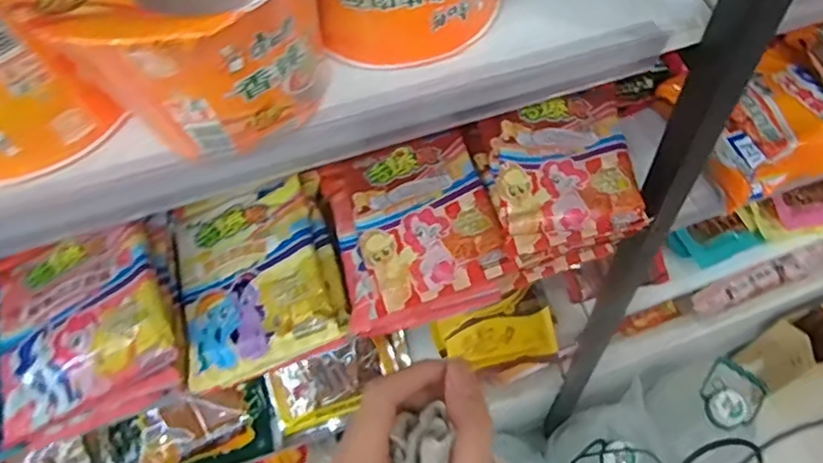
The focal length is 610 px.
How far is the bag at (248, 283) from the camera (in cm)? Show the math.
Edges: (218, 200), (269, 370)
Actual span: about 15.2 cm
Span in pixels = sqrt((269 - 218)^2 + (370 - 200)^2) = 177 px
Depth = focal length * actual span / span in pixels = 610 * 15.2 / 177 = 52.4 cm
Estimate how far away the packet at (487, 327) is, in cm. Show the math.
Edges: (438, 353), (551, 310)
Actual span: about 16.7 cm
Span in pixels = sqrt((551 - 438)^2 + (353 - 310)^2) = 121 px
Depth = focal length * actual span / span in pixels = 610 * 16.7 / 121 = 84.2 cm
